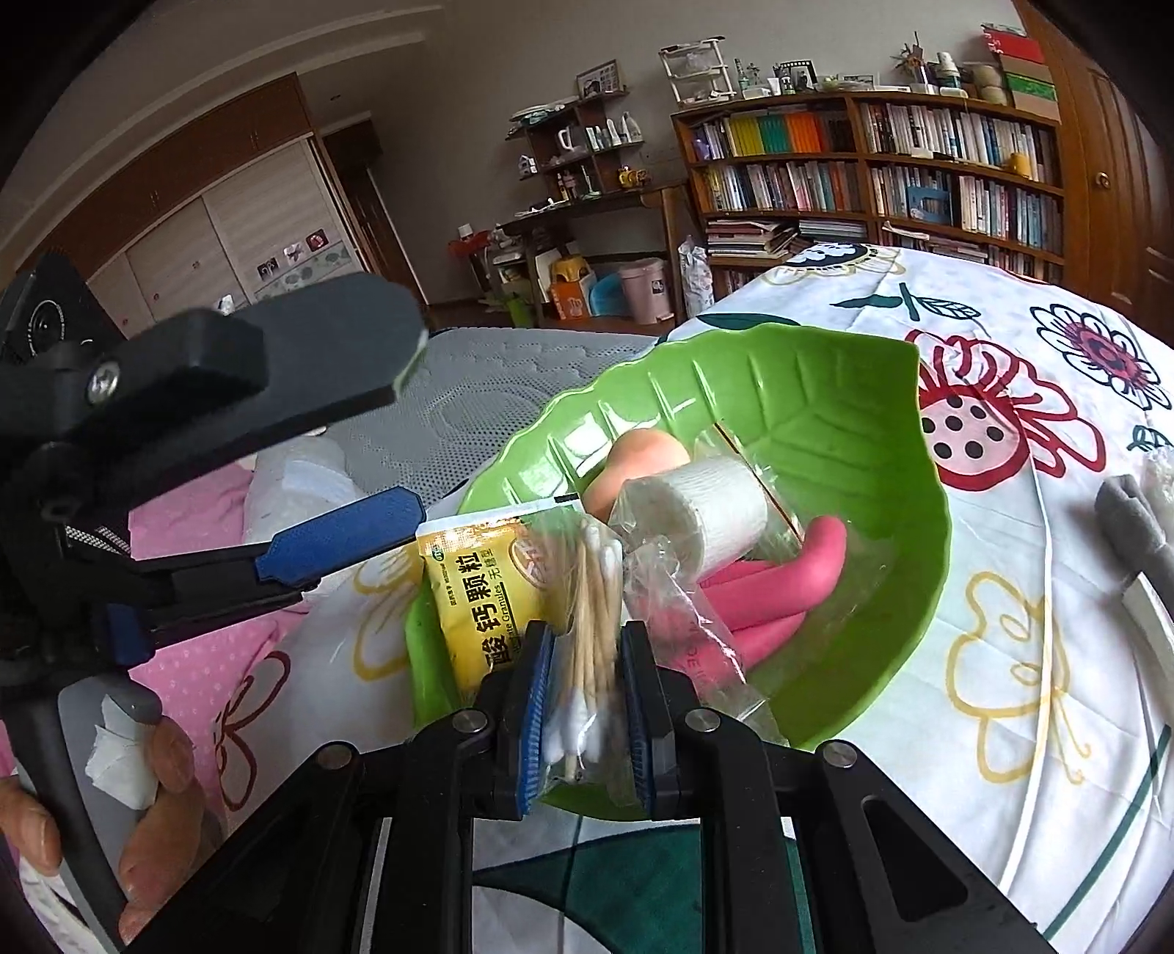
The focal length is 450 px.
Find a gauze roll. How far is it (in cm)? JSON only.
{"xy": [706, 505], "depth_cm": 12.9}
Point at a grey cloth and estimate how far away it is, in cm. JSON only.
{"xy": [478, 385], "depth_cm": 123.3}
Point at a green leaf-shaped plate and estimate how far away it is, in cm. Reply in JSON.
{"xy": [825, 405], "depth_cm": 19.7}
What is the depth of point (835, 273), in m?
0.34
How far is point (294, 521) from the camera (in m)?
0.65
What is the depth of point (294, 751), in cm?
16.2
